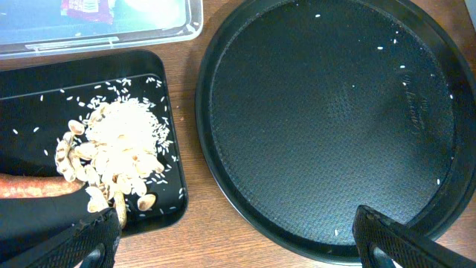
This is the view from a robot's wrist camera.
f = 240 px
In which direction and by how much should the end effector translate sideways to align with the carrot in cm? Format: JSON Positive means left.
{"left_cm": 20.6}

The flat black tray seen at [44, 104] sits on which side of the fingers, left or right? Format: JSON
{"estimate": "left"}

How far forward, along the gripper's axis, is the flat black tray from the tips of the jaws in cm? Format: JSON
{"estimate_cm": 18.9}

How far is the carrot in front of your fingers, counting only the direction they point in cm? Format: JSON
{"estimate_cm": 12.0}

